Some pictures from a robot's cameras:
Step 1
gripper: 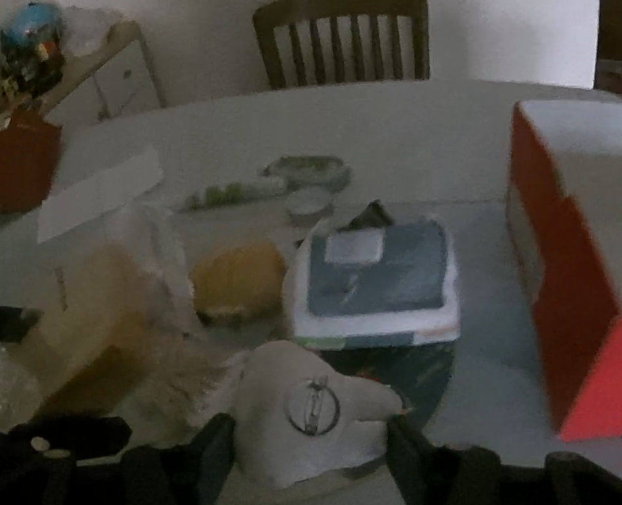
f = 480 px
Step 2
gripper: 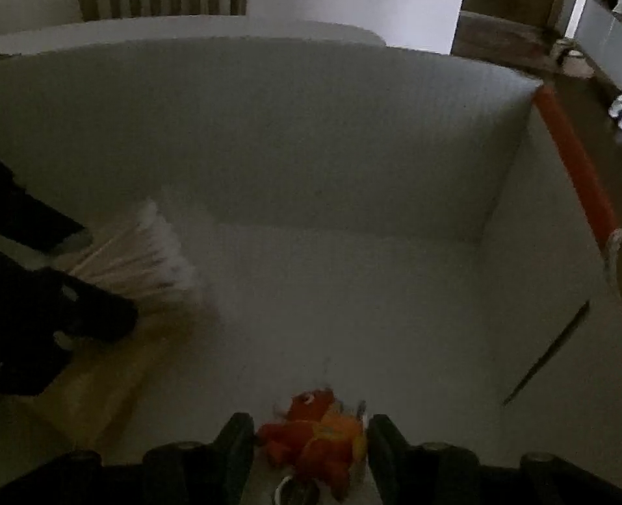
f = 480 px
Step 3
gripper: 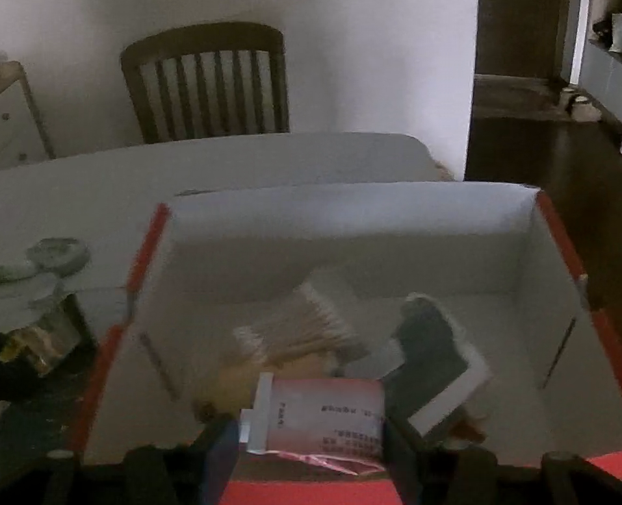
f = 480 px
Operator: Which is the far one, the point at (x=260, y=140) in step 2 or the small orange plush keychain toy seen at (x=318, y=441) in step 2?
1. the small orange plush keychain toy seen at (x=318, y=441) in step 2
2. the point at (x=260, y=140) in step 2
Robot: 2
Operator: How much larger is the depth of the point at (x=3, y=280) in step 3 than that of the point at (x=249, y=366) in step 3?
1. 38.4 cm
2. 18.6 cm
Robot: 2
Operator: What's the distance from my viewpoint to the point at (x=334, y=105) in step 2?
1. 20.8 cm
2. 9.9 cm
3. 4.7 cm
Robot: 1
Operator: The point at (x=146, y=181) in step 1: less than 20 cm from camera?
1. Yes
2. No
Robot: 2
